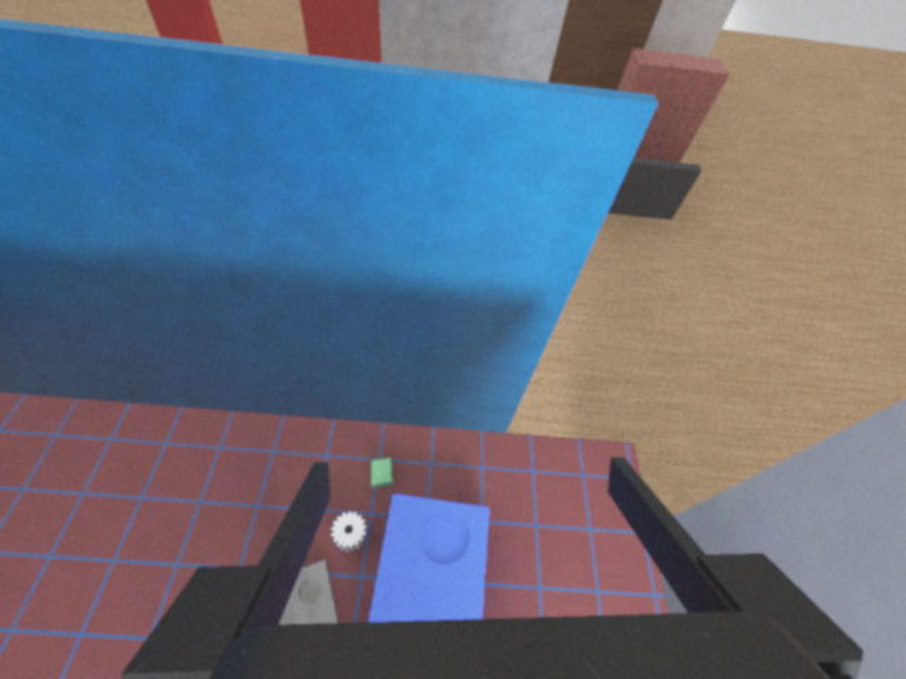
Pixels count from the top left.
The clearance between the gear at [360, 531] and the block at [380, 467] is 3.0 cm.
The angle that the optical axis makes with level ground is 54°.
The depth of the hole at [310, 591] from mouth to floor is 0.5 cm.
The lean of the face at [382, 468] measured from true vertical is 89°.
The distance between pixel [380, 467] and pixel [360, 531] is 6.1 cm.
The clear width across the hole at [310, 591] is 1.8 cm.
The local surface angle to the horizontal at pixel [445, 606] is 0°.
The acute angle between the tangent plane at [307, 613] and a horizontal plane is 0°.
